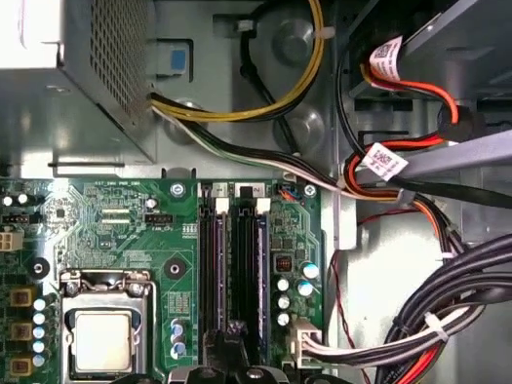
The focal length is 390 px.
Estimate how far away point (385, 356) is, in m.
0.159
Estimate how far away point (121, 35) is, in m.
0.130
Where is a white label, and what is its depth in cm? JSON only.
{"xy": [381, 161], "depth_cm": 14.3}
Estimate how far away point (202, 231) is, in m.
0.206
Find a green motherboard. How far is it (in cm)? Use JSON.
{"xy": [4, 264], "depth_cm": 21.1}
